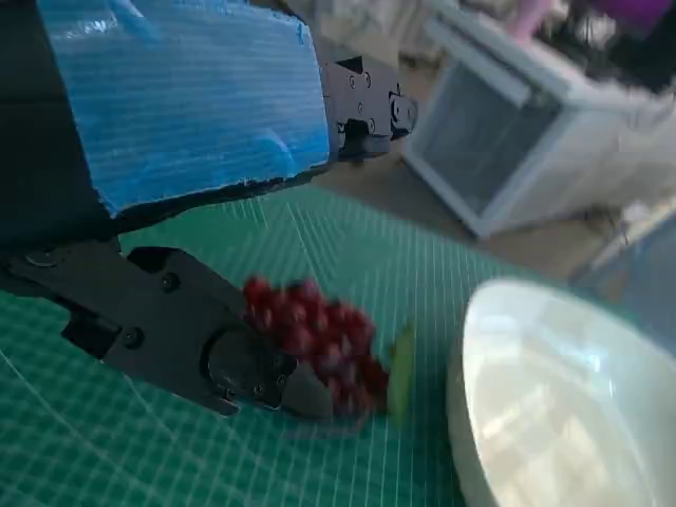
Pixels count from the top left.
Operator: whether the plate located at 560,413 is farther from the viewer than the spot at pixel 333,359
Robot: Yes
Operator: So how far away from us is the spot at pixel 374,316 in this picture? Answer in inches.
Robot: Close to 13.3 inches.
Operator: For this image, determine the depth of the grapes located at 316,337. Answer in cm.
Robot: I'd say 23.5 centimetres.
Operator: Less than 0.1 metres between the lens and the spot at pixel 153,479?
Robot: No
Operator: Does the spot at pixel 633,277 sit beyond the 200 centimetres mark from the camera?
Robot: No
